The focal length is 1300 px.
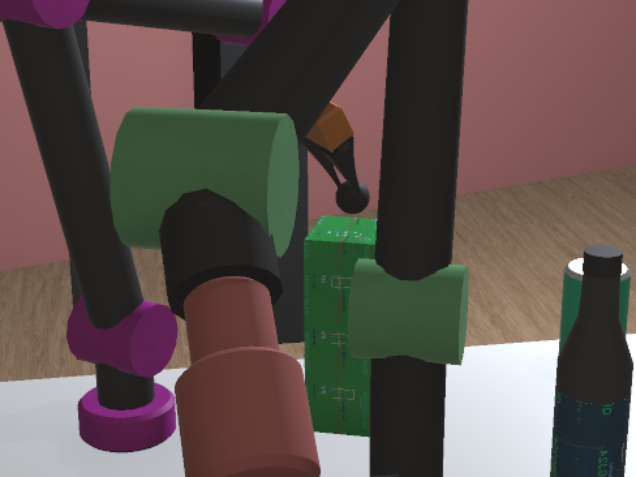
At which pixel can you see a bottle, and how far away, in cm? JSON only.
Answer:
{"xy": [592, 404], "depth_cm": 100.2}

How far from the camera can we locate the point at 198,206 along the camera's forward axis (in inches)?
25.23

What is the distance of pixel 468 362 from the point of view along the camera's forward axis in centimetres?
135.8

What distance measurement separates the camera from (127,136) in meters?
0.66

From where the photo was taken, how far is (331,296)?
1.16 meters

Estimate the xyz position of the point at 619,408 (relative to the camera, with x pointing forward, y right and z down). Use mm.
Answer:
(1007, 236, 133)

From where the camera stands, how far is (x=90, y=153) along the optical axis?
106.8 cm

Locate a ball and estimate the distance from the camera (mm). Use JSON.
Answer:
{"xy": [351, 198], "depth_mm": 1481}

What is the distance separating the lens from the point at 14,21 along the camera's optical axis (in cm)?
100.3

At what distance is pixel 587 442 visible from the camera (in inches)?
39.86

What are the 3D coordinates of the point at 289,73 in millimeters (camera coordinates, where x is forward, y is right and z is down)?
(716, -15, -90)

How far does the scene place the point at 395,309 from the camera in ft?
3.03
